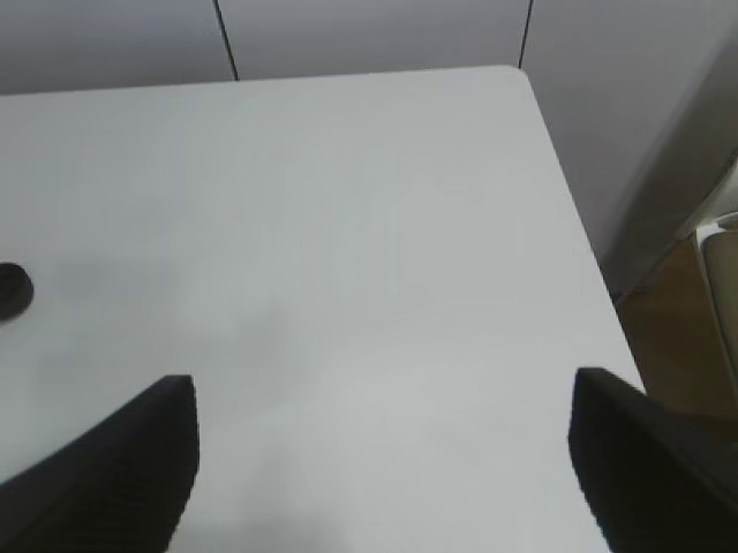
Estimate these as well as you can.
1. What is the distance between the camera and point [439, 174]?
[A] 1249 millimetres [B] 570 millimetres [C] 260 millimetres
[B] 570 millimetres
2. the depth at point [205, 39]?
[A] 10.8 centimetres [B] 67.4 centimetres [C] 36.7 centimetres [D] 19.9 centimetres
[B] 67.4 centimetres
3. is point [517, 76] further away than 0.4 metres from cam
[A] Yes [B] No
[A] Yes
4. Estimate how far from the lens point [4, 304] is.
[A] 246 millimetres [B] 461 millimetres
[B] 461 millimetres
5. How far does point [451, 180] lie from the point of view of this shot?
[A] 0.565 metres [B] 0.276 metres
[A] 0.565 metres
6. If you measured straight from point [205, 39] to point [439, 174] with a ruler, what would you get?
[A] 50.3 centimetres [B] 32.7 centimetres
[B] 32.7 centimetres
